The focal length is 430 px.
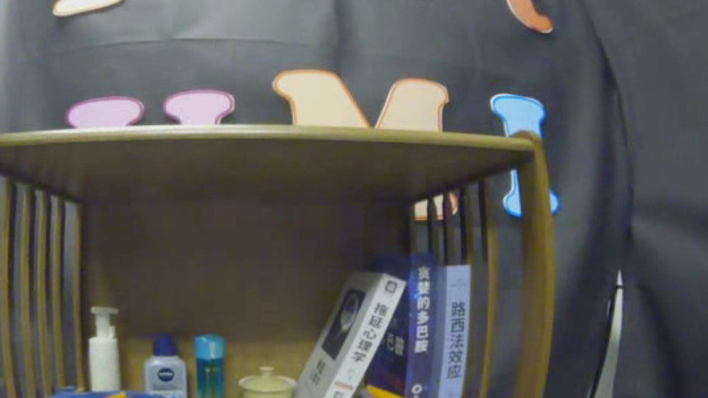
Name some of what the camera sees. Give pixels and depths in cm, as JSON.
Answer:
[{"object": "small white bottle", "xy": [165, 374], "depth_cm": 51.9}, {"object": "white pump bottle", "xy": [106, 348], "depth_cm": 50.4}, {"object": "wooden cabinet", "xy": [539, 298], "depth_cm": 38.6}, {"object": "shelf board", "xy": [249, 153], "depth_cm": 39.1}]

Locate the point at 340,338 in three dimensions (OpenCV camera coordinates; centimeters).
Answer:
(-1.1, 21.1, 55.0)

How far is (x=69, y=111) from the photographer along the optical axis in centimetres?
67.3

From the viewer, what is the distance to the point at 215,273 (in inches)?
25.17

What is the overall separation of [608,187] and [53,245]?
1.19m

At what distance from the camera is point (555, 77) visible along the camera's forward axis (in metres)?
1.03

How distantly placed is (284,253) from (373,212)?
0.554ft

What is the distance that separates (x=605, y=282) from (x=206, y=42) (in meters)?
1.10

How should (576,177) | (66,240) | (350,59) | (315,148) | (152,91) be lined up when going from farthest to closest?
(576,177) → (350,59) → (152,91) → (66,240) → (315,148)

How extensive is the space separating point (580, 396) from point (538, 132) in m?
0.78

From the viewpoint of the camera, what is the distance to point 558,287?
87.4cm

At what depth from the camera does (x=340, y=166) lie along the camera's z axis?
1.522 feet

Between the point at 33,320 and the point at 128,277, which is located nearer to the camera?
the point at 33,320

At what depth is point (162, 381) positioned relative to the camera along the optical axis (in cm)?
51.6

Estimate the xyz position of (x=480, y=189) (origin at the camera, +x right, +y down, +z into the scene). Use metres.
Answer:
(0.157, -0.016, 0.516)

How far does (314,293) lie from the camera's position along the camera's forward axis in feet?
2.20

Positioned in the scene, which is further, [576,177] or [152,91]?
[576,177]

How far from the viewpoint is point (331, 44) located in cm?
84.6
